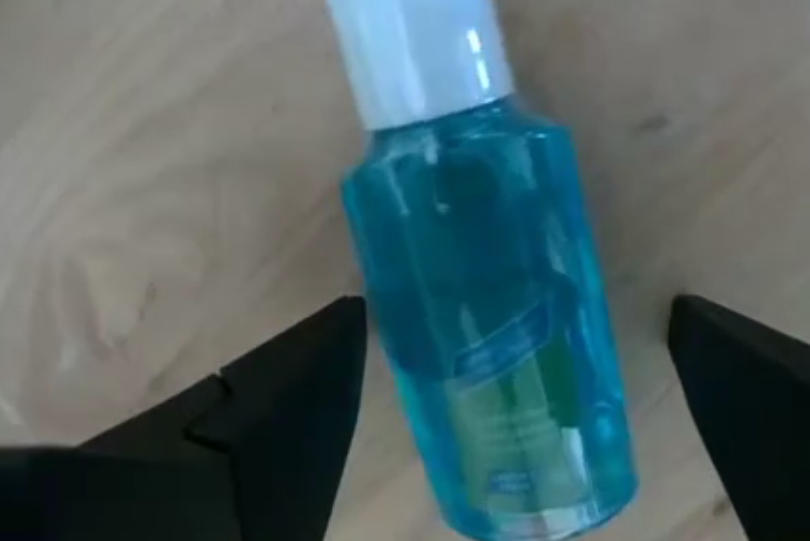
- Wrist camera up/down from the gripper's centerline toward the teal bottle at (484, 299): up
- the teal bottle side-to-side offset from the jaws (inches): left: 0.3
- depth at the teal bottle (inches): 3.2
